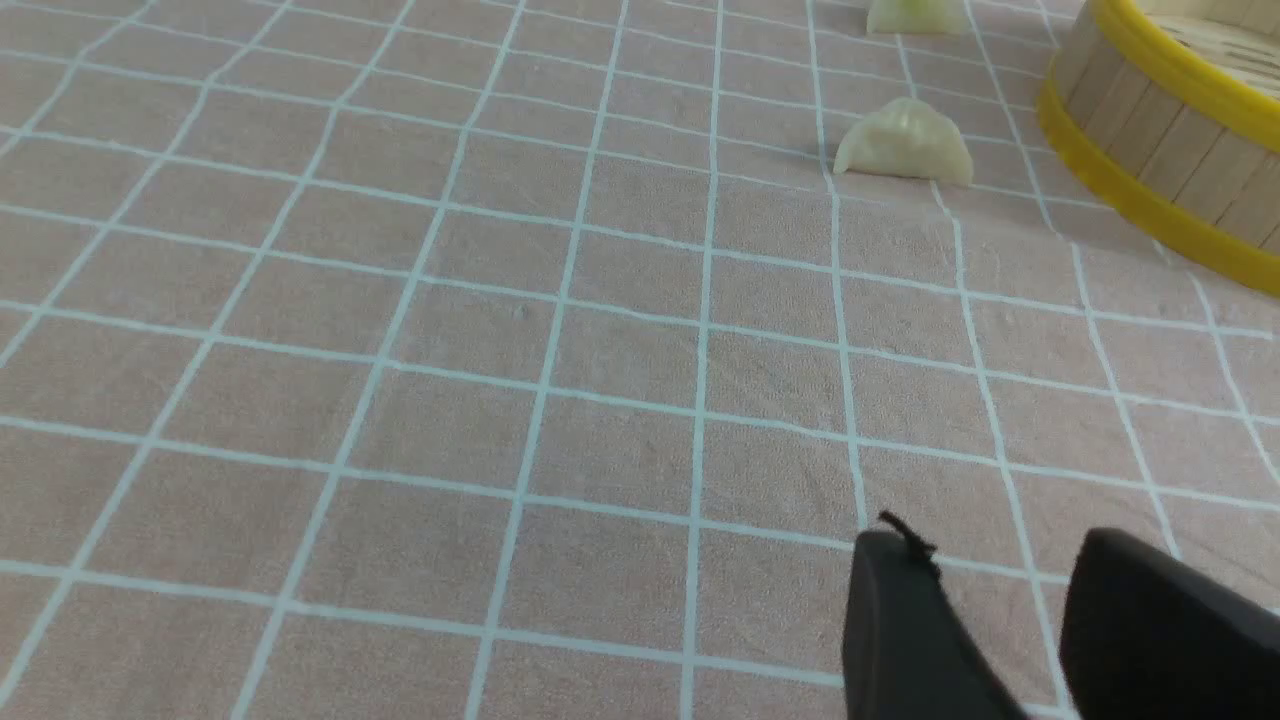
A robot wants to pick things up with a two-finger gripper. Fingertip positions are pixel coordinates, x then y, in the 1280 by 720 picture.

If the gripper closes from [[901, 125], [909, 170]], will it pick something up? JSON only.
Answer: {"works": true}

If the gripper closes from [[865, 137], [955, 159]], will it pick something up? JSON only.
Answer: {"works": false, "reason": "too_narrow"}

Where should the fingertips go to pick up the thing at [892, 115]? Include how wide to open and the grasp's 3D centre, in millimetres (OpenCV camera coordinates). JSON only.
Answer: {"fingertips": [[864, 104], [926, 193]], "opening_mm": 66, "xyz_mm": [106, -96, 387]}

